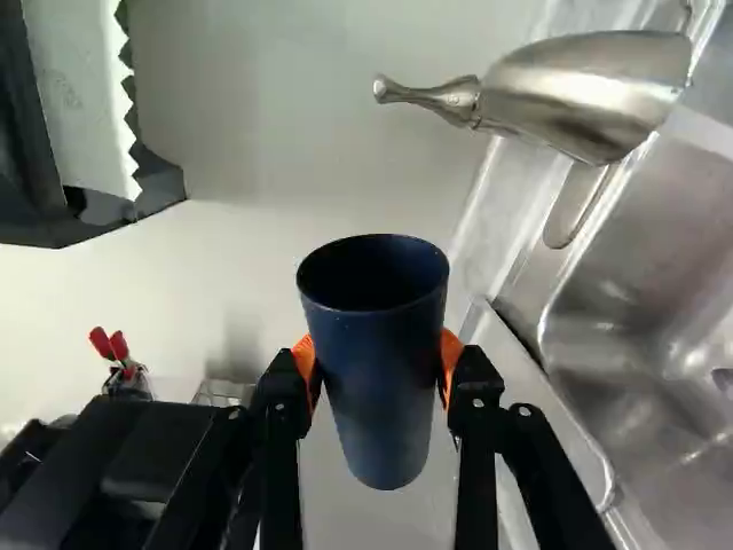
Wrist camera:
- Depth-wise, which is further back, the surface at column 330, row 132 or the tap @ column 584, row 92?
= surface at column 330, row 132
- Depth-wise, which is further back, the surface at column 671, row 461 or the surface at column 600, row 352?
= surface at column 600, row 352
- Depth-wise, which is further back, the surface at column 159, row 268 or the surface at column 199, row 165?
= surface at column 159, row 268
